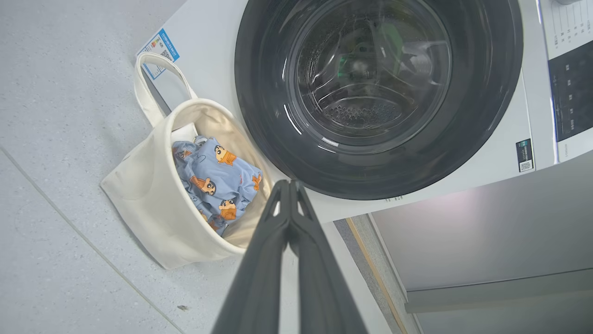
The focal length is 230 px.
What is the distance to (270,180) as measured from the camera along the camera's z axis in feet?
1.853

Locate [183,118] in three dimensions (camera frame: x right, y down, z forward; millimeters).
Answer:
(-228, -87, 456)

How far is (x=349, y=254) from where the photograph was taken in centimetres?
141.8

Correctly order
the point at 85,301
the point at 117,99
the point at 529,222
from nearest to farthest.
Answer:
the point at 85,301 → the point at 117,99 → the point at 529,222

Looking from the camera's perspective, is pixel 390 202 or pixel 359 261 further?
pixel 359 261

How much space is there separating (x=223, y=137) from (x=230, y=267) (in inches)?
14.11

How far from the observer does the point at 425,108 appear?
433 mm

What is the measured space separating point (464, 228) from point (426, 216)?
0.270 metres

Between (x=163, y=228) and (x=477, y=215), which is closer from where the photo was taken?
(x=163, y=228)

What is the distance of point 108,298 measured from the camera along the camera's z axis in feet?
1.243

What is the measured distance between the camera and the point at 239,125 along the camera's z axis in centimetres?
53.5

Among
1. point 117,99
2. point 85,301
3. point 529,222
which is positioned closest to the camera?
point 85,301

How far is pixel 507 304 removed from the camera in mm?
1617

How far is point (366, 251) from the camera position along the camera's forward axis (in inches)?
57.96

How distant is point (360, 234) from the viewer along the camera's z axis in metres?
1.410

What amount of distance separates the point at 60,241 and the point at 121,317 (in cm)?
16.8

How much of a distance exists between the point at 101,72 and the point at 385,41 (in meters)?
0.615

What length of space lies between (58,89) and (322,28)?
1.723 feet

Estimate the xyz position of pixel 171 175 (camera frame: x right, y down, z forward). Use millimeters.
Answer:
(-187, 21, 338)

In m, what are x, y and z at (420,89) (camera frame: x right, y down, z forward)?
(0.233, -0.135, 0.425)

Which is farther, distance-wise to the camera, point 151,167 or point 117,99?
point 117,99

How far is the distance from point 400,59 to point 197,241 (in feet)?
1.607

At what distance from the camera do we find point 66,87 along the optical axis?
0.429 meters
